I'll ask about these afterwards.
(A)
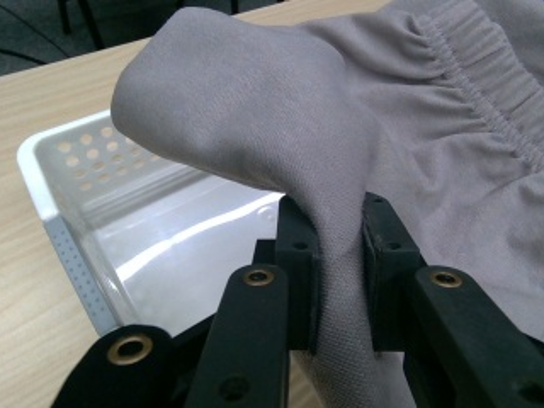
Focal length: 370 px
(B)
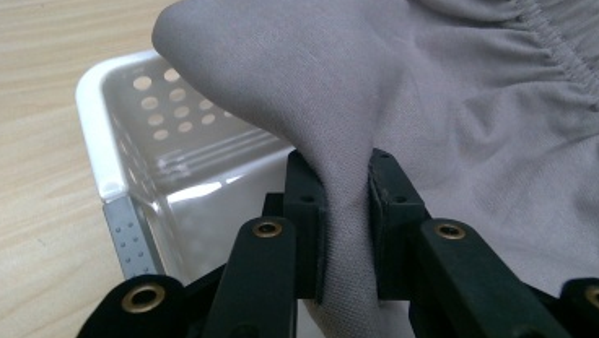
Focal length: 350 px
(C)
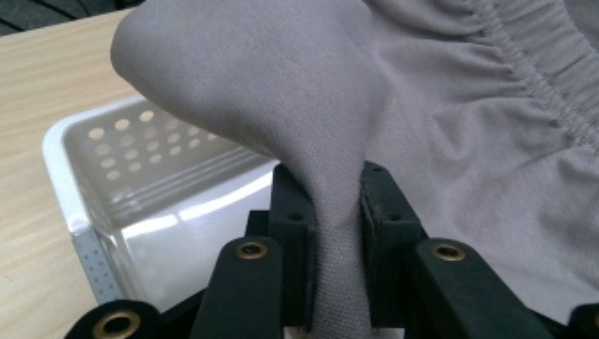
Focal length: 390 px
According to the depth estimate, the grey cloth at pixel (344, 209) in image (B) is nine centimetres from the camera.
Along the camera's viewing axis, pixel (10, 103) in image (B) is twenty-four centimetres out.
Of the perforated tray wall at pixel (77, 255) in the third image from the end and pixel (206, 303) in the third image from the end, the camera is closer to the perforated tray wall at pixel (77, 255) in the third image from the end.
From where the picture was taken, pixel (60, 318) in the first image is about twenty-eight centimetres away.
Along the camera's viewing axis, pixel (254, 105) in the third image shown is ten centimetres out.
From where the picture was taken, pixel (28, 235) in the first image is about thirty-one centimetres away.
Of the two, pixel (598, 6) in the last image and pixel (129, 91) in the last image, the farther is pixel (129, 91) in the last image.
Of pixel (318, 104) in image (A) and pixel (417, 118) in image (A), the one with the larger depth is pixel (417, 118) in image (A).
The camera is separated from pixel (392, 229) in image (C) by eight centimetres.
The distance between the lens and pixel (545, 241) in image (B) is fourteen centimetres.
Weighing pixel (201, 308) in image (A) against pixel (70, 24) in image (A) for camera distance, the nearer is pixel (201, 308) in image (A).
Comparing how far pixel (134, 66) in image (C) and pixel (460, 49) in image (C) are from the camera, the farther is pixel (460, 49) in image (C).
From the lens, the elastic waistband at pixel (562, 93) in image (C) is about eighteen centimetres away.
